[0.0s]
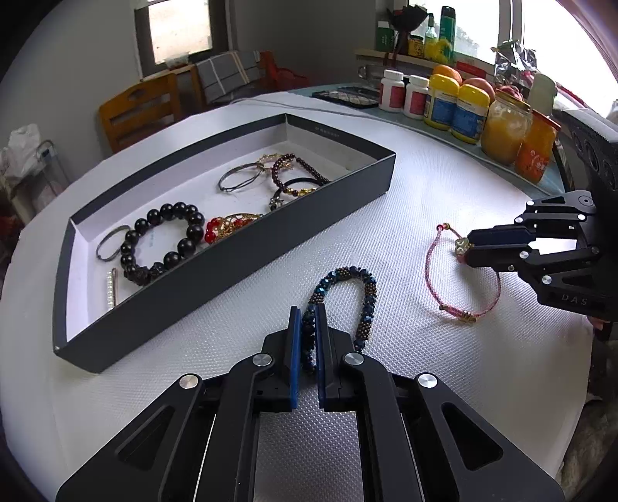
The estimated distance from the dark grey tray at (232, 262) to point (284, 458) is 11.3 cm.
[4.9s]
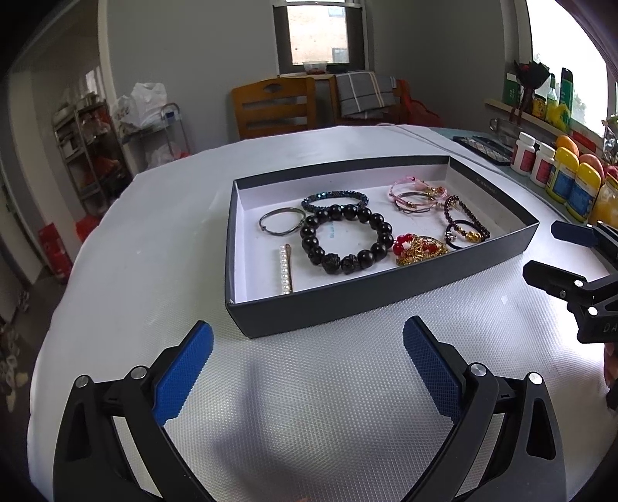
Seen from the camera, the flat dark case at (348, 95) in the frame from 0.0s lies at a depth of 47.6 cm.
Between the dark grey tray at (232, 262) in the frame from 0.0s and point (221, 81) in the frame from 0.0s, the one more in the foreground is the dark grey tray at (232, 262) in the frame from 0.0s.
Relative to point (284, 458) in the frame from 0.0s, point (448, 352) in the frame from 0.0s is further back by 3.2 cm.
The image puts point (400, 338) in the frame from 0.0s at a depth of 12.5 cm.
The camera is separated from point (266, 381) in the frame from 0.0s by 6.9 cm.
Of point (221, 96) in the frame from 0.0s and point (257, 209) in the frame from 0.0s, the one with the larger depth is point (221, 96) in the frame from 0.0s.
